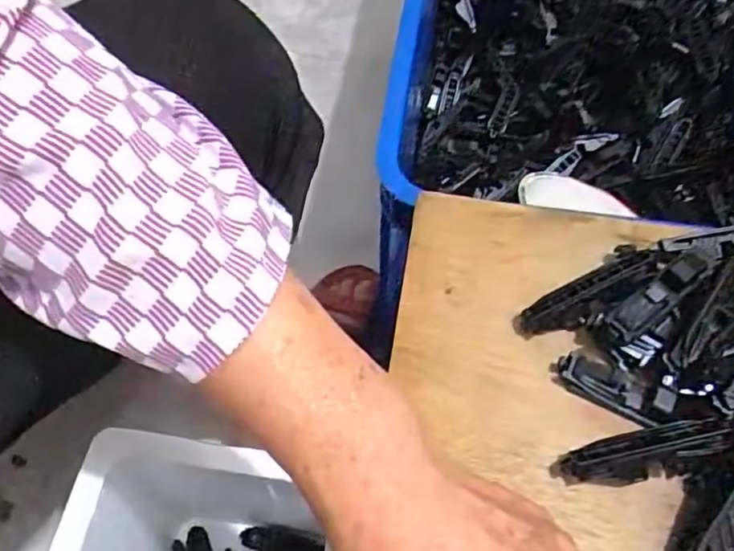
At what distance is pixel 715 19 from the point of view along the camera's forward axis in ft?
2.258

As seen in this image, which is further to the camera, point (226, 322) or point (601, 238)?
point (601, 238)

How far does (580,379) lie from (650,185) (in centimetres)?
41.9

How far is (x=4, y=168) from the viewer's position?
0.199 metres

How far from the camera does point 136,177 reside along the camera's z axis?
0.209m

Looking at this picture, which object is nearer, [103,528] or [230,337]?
[230,337]

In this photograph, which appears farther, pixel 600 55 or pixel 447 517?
pixel 600 55

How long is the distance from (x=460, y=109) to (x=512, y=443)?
0.476 meters

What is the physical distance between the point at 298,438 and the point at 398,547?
50mm

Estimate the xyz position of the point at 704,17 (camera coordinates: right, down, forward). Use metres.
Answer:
(0.372, -0.285, 0.704)

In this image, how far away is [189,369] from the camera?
217 millimetres

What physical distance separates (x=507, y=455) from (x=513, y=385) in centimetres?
3.8

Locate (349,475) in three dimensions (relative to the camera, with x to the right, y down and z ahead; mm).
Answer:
(-6, 66, 212)

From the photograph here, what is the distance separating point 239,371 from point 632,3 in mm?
755

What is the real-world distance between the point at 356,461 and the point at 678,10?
729 mm

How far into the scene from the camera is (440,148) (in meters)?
0.717

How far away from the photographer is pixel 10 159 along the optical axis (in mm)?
199

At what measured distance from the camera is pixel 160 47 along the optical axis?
33.2 cm

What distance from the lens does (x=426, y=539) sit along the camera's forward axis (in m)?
0.215

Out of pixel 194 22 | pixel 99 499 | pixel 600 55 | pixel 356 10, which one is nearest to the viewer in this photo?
pixel 194 22

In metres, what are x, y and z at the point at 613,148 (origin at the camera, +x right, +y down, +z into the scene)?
(0.260, -0.134, 0.675)

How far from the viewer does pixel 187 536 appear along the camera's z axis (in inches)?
22.81

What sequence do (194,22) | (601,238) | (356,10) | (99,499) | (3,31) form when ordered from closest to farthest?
(3,31), (194,22), (601,238), (99,499), (356,10)
